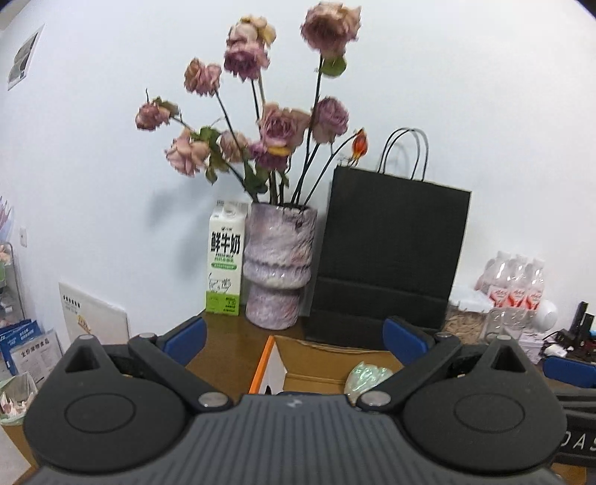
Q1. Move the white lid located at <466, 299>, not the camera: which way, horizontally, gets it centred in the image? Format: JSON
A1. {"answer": "left"}

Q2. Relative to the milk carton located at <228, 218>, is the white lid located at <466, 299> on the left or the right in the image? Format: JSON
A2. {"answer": "right"}

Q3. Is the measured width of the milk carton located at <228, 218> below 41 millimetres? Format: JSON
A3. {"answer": false}

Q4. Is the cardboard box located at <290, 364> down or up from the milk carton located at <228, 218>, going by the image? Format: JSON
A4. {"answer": "down"}

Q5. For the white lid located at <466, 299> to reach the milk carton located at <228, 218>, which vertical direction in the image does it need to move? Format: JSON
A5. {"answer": "up"}

